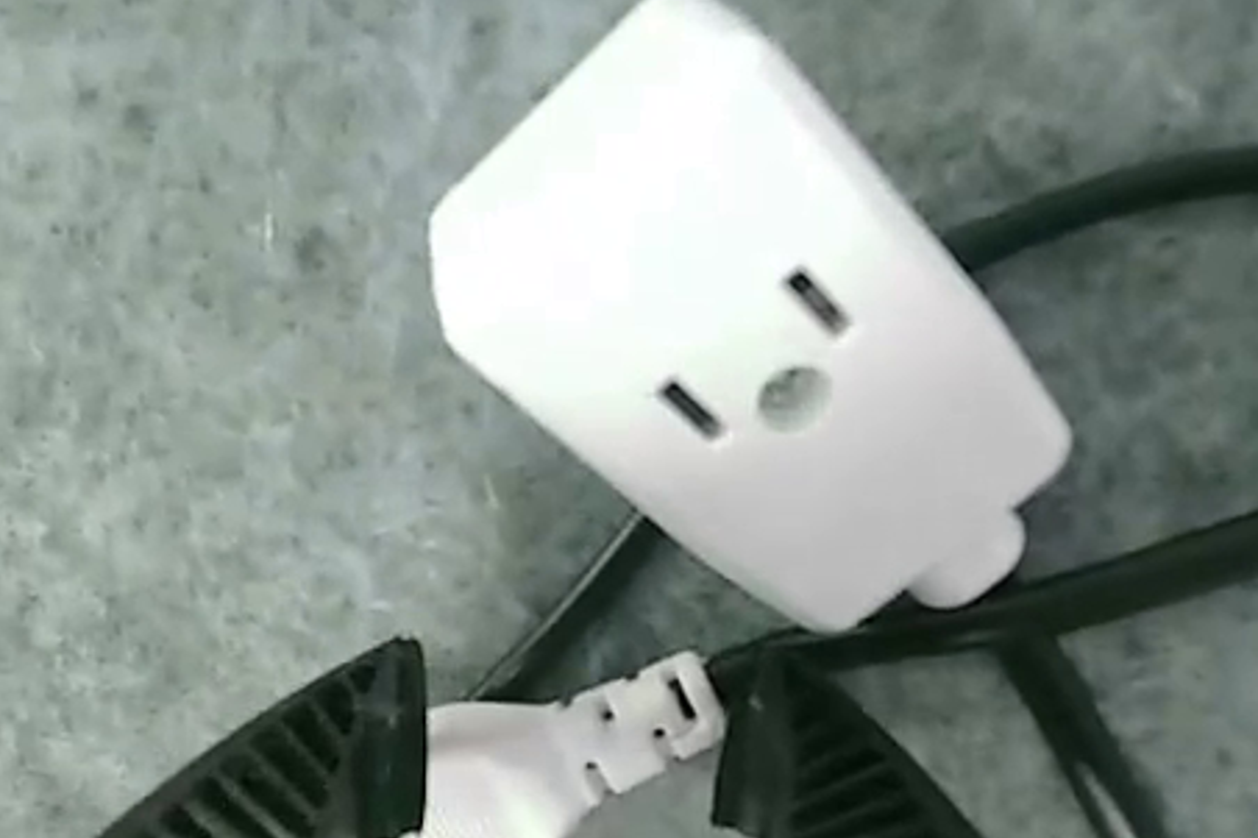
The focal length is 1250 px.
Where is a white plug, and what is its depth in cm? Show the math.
Pixel: (683, 268)
Edges: (619, 489), (905, 207)
Apparent span = sqrt((905 - 619)^2 + (489 - 207)^2) = 402 px
Real span ≈ 2.9 cm
Depth = focal length * real span / apparent span = 1250 * 2.9 / 402 = 9.0 cm
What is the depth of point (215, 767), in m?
0.106
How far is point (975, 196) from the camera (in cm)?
11.6
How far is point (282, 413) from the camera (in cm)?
13.7
